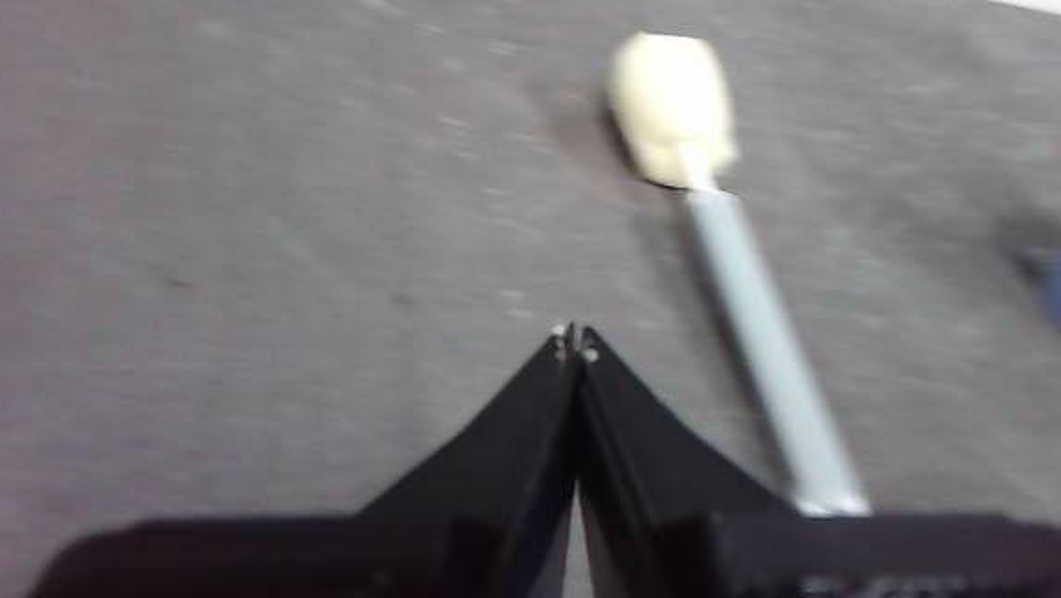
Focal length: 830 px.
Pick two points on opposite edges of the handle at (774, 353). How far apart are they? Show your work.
Actual span ≈ 2.2 cm
Endpoints: (745, 366), (797, 344)
Span in the image = sqrt((797 - 745)^2 + (366 - 344)^2) = 56 px
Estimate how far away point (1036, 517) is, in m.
0.300
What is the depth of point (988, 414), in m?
0.343
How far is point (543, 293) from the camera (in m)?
0.325
